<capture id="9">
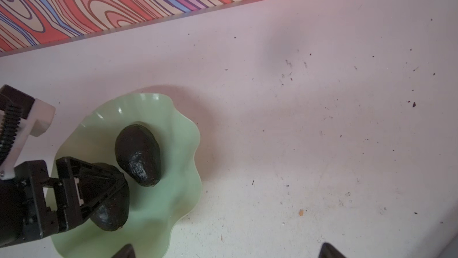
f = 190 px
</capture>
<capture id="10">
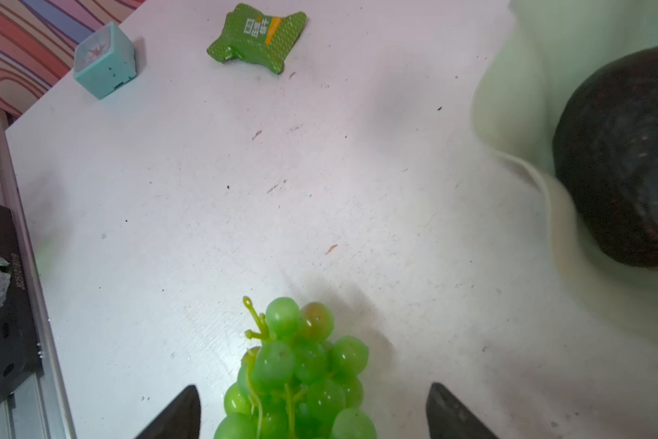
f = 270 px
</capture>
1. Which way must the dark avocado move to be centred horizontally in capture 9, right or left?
right
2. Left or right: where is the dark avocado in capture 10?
right
